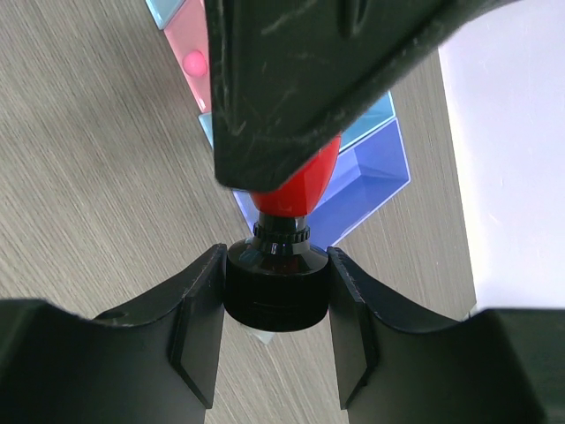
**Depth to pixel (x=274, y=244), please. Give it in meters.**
0.120

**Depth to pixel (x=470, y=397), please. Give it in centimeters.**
4.2

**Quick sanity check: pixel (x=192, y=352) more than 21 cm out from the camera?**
No.

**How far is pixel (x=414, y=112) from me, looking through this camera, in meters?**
0.481

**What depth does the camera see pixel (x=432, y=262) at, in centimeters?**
55.0

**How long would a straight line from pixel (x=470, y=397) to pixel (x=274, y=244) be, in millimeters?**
83

